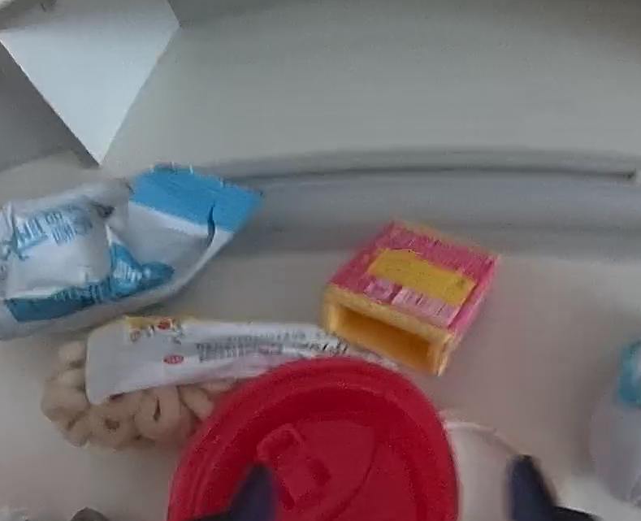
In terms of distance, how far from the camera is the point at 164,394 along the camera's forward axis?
5.76 inches

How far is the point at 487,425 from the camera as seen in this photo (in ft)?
0.496

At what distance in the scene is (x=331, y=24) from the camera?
11.51 inches

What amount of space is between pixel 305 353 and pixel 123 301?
8.4 cm

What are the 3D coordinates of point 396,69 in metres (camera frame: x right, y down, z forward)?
(0.037, -0.104, 0.253)

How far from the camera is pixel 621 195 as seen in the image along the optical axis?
0.183 m

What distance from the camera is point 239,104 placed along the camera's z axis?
270 mm

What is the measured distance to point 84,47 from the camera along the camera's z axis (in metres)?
0.253

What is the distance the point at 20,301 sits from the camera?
178 millimetres

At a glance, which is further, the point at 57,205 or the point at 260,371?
the point at 57,205

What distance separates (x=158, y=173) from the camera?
16.3cm

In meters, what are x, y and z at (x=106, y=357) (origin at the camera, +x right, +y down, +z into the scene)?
(-0.068, 0.027, 0.145)

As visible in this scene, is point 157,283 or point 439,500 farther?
point 157,283

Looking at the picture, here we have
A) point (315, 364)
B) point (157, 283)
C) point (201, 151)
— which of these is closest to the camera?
point (315, 364)

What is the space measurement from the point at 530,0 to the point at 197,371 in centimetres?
28.7

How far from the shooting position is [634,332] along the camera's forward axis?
15.3 cm

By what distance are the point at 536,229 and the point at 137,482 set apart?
187 mm

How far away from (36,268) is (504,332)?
0.593ft

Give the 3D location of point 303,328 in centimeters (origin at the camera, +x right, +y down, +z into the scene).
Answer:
(-0.5, 2.1, 15.7)

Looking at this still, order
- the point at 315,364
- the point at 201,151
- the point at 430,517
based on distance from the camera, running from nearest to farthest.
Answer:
the point at 430,517 → the point at 315,364 → the point at 201,151

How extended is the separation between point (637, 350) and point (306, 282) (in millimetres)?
124

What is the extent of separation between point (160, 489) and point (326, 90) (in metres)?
0.206

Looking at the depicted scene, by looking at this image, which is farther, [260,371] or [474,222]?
[474,222]
